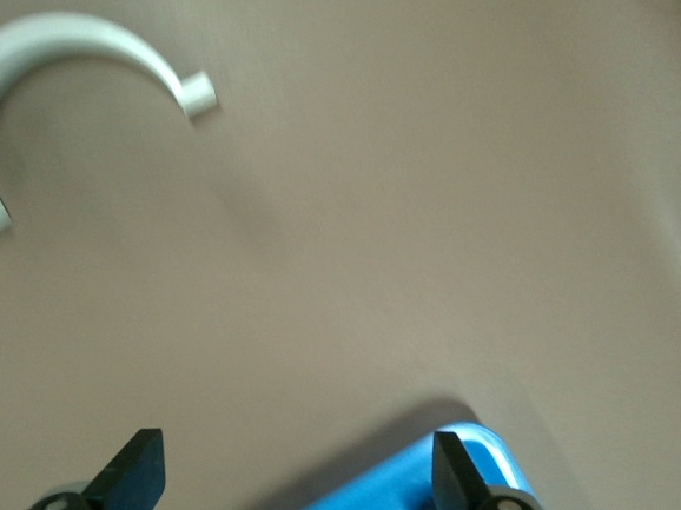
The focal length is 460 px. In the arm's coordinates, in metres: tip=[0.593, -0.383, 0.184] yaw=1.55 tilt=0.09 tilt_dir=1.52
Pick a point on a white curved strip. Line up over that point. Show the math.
White curved strip: pixel (33, 41)
Spot straight below the gripper: (291, 342)
Gap right in the picture: about -0.166 m
Gap up in the picture: about 0.213 m
Picture right, in the arm's axes = (cos(yaw), sin(yaw)) = (cos(1.55), sin(1.55)) = (0.021, 1.000)
Picture up, in the arm's axes = (-sin(yaw), cos(yaw)) = (-1.000, 0.021)
Move = gap right * picture right + gap up * picture up = -0.166 * (0.021, 1.000) + 0.213 * (-1.000, 0.021) = (-0.216, -0.162) m
New position = tip + move = (0.593, -0.383) + (-0.216, -0.162) = (0.377, -0.545) m
Distance to move = sqrt((-0.216)^2 + (-0.162)^2) = 0.270 m
Lined up to begin with (within 0.02 m)? 0.270 >= 0.02, so no
